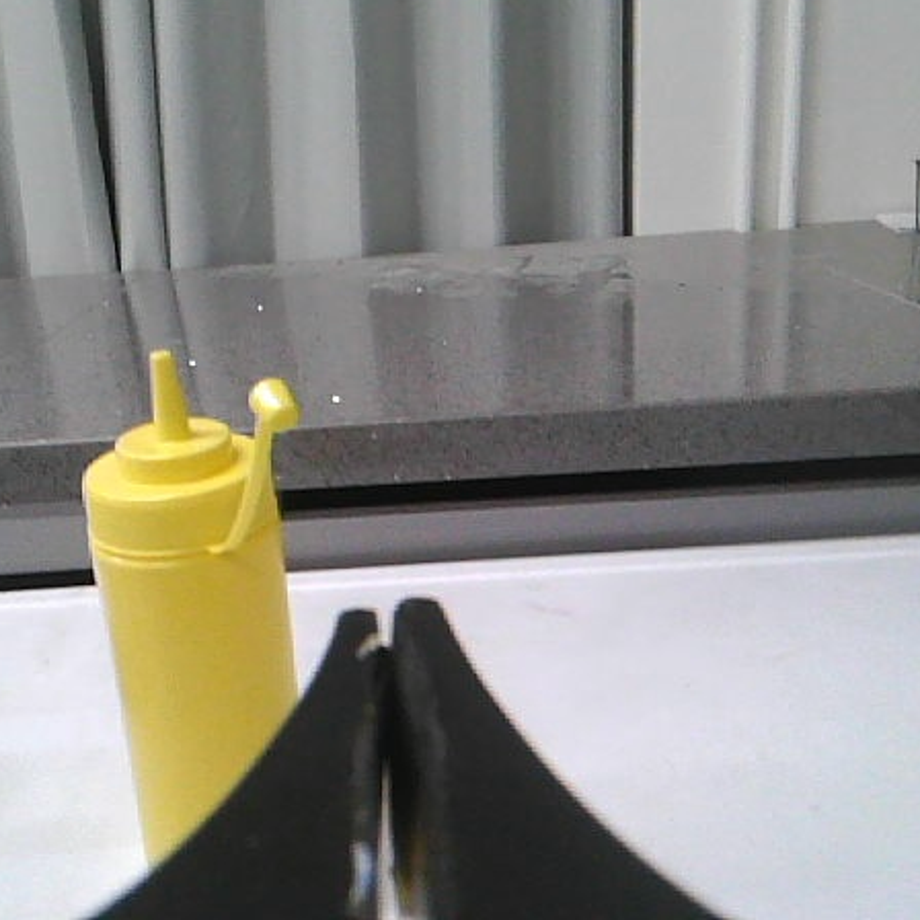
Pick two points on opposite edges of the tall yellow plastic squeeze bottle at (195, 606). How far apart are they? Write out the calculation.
Actual size ≈ 5.8 cm
Edges: (104, 606), (285, 607)
Apparent size = √((285 - 104)² + (607 - 606)²) = 181 px
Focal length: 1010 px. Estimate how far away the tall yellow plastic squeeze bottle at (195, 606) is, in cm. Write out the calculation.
Depth = focal length × actual size / apparent size = 1010 × 5.8 / 181 = 32.4 cm
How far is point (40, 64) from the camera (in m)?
1.112
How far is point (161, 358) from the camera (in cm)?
32.5
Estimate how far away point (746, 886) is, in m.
0.357
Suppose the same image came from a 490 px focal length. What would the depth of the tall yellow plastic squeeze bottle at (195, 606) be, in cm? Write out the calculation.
Depth = focal length × actual size / apparent size = 490 × 5.8 / 181 = 15.7 cm
